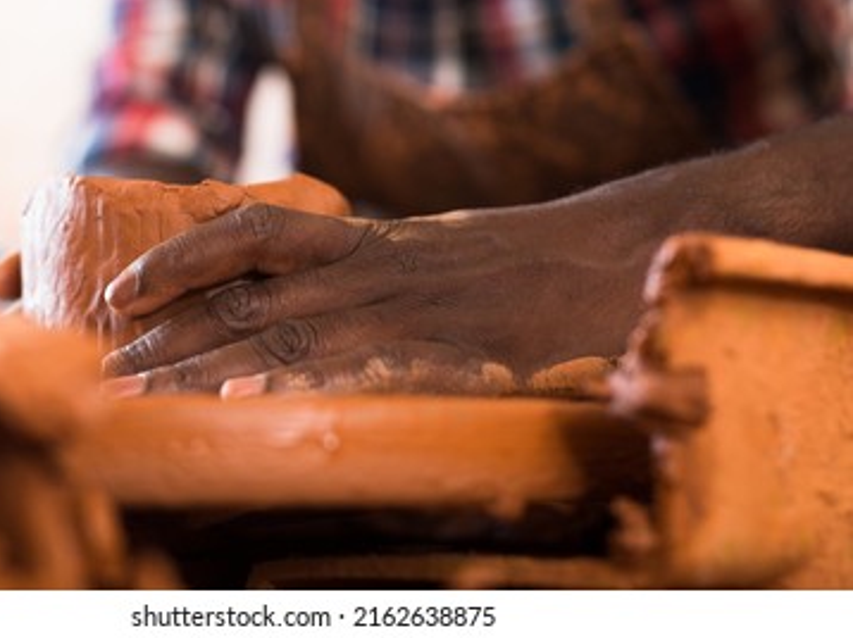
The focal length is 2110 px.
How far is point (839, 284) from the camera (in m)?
0.607
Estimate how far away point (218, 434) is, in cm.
54.9
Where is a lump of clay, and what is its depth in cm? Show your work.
Position in the image: (120, 234)
Opposite edges: (22, 274), (315, 179)
Size in the image = sqrt((315 - 22)**2 + (274 - 179)**2) = 308 px
Real size ~ 10.5 cm
Distance from the camera = focal length * real size / size in the image = 2110 * 10.5 / 308 = 71.9 cm
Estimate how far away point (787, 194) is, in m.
0.800
